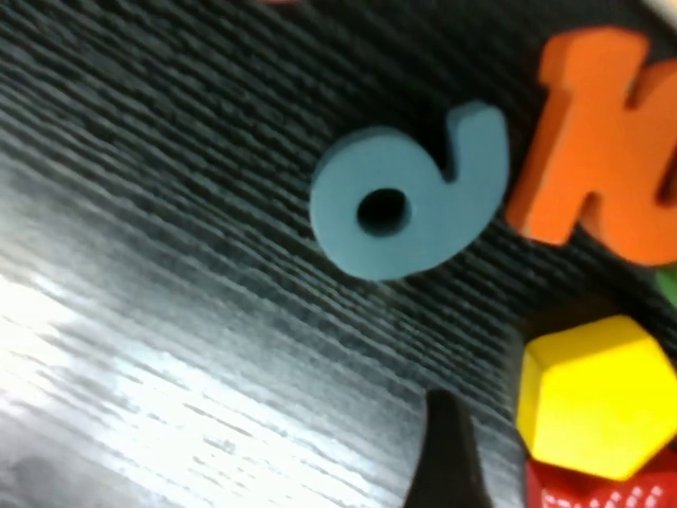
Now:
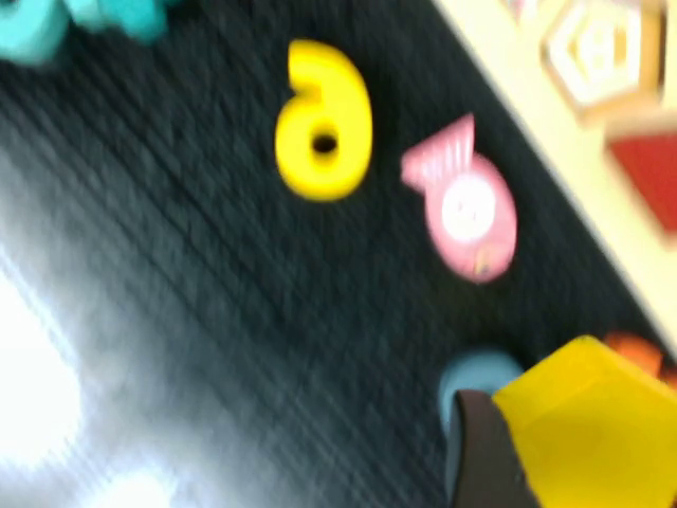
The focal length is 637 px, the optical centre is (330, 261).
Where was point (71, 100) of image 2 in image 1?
out of view
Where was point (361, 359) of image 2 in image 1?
[183, 213]
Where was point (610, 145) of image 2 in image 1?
out of view
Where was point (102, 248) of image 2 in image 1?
out of view
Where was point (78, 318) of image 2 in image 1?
out of view
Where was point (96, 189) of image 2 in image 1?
out of view
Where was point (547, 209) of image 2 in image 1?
out of view
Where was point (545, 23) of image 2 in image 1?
out of view
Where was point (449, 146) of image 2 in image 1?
out of view
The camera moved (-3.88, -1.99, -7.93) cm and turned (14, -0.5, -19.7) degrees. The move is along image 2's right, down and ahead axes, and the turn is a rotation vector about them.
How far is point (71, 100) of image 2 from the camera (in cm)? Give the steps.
Same point in image 1: out of view, so can't triangulate
Depth by eye ≈ 20.0 cm
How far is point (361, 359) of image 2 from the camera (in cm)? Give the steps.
Same point in image 1: (183, 213)
Lens distortion: small
Without the rotation = (183, 213) rotated by (-14, 0.5, 19.7) degrees = (187, 320)
Shift in x = 187 - 361 = -174 px
Pixels from centre = 187 - 330 = -143 px
Depth = (focal length × move right - pixels from centre × move ahead) / shift = (637 × (-3.88) - (-143) × (-7.93)) / (-174) = (-2471.56 - 1133.99) / (-174) = -3605.55 / (-174) = 20.7 cm
